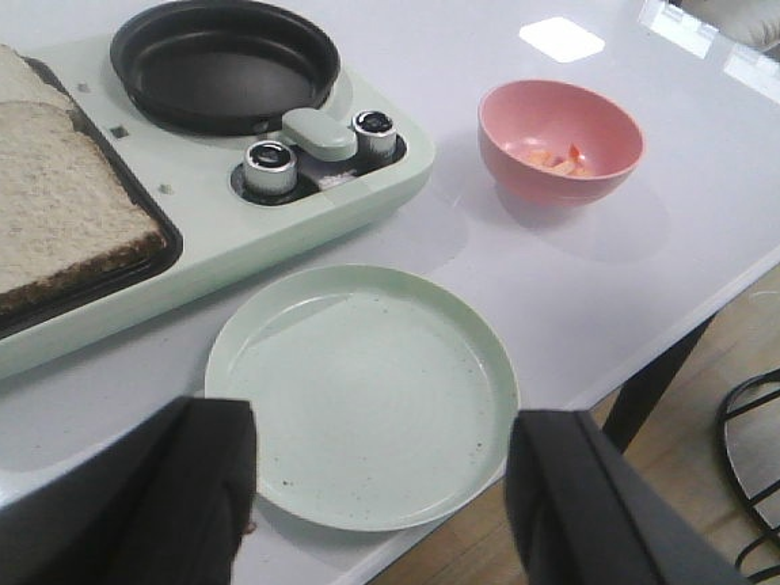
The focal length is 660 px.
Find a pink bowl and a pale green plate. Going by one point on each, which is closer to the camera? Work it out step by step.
Pink bowl: pixel (529, 116), depth ≈ 58.4 cm
Pale green plate: pixel (379, 386), depth ≈ 41.4 cm
Depths: 41.4 < 58.4
Answer: pale green plate
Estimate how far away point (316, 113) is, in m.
0.442
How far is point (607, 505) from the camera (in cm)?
8.7
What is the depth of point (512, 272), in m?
0.504
